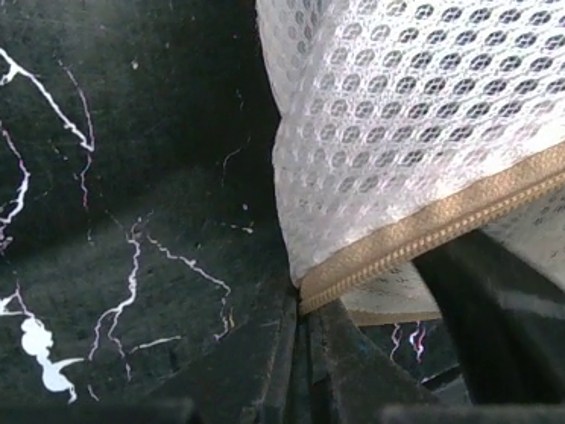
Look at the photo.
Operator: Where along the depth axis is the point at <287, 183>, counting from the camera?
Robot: 114 mm
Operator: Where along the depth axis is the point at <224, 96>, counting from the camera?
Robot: 199 mm
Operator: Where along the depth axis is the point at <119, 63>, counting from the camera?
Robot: 182 mm
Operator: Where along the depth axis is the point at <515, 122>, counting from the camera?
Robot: 101 mm
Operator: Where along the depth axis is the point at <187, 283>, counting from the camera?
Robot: 217 mm
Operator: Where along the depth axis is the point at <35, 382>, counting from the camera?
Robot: 206 mm
